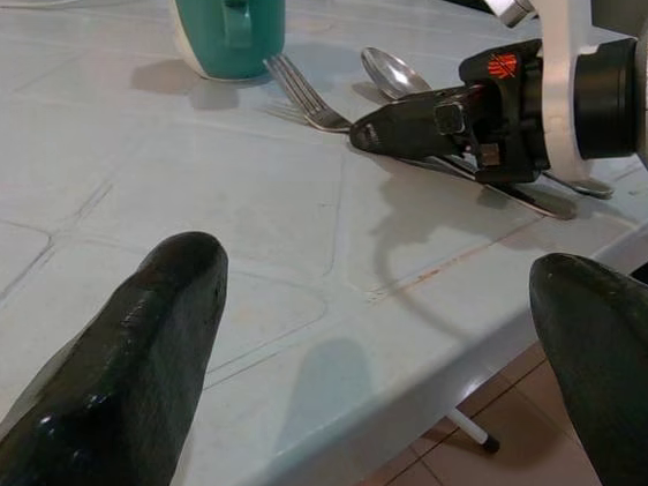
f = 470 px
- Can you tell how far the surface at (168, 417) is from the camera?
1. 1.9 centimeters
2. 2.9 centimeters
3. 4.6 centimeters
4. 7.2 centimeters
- 4
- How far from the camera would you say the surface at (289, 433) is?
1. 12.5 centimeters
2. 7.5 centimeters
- 1
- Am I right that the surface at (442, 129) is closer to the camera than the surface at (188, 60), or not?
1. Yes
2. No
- 1
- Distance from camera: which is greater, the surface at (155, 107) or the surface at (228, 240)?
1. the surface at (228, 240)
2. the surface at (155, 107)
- 2
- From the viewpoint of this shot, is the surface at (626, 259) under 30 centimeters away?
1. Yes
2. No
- 1
